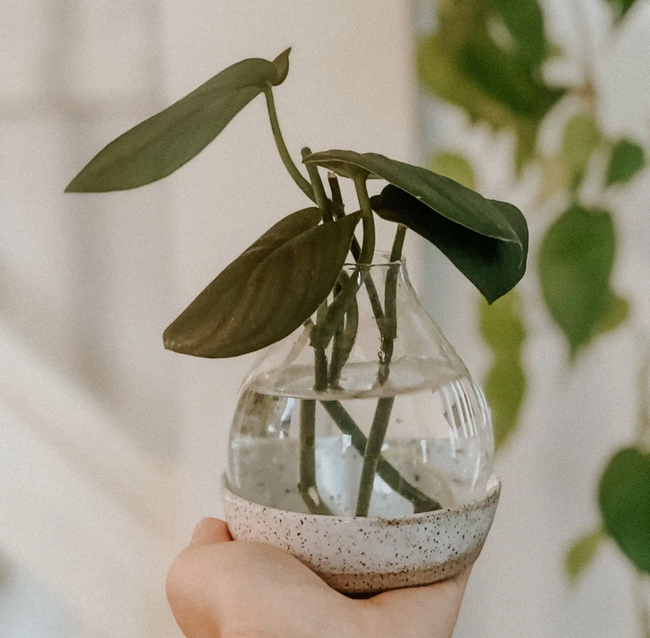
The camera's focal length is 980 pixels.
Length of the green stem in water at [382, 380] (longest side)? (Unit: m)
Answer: 0.111m
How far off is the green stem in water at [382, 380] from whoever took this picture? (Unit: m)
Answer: 0.377m
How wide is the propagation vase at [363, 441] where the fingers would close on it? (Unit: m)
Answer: 0.100m
